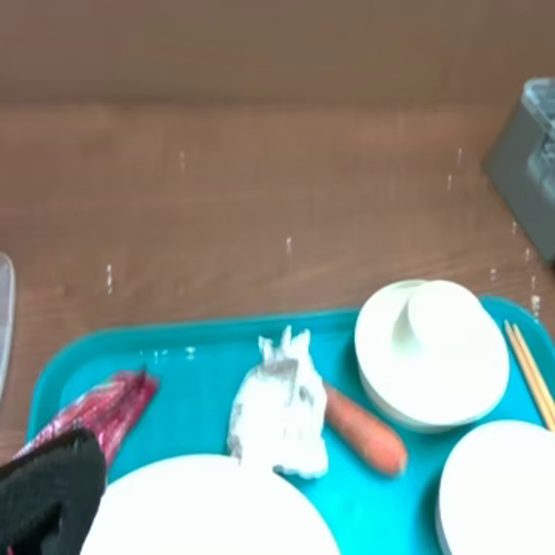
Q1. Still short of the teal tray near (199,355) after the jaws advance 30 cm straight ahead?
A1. No.

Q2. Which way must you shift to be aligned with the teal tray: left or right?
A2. left

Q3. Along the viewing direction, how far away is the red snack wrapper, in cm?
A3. 33.4

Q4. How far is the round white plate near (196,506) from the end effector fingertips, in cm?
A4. 26.7

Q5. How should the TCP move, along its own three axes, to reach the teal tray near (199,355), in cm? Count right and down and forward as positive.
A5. [-11.4, 15.6, 25.8]

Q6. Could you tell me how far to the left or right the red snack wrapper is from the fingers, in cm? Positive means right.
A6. -16.0

